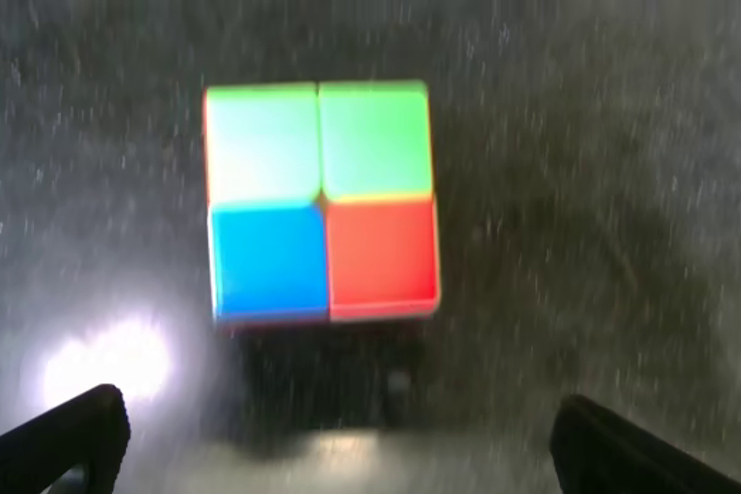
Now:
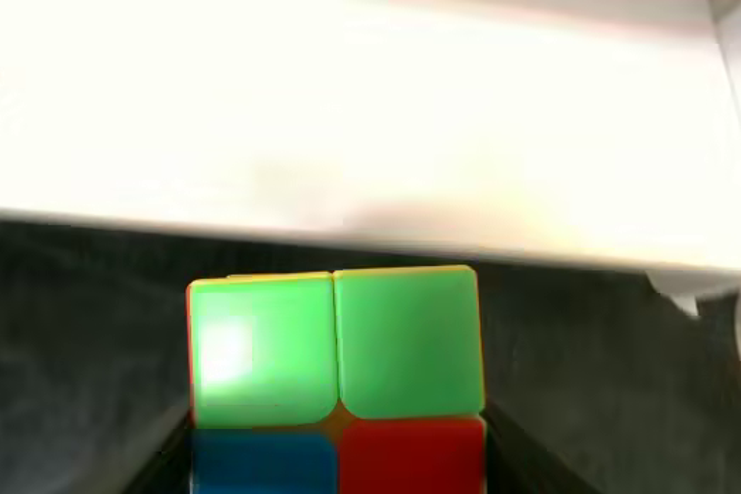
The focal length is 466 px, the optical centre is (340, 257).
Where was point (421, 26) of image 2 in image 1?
out of view
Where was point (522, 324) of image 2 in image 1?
out of view
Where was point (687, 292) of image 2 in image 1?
out of view
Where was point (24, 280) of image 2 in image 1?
out of view
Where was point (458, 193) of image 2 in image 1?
out of view
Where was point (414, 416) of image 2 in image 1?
moved
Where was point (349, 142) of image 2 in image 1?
out of view
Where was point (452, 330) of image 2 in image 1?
moved
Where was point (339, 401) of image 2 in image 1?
moved
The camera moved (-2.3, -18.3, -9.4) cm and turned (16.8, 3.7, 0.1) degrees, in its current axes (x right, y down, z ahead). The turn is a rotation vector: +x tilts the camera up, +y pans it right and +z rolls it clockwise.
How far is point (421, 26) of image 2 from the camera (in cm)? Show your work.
Same point in image 1: out of view, so can't triangulate
Depth by eye ≈ 27.0 cm
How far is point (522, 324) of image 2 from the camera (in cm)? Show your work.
Same point in image 1: out of view, so can't triangulate
Depth by eye ≈ 30.9 cm
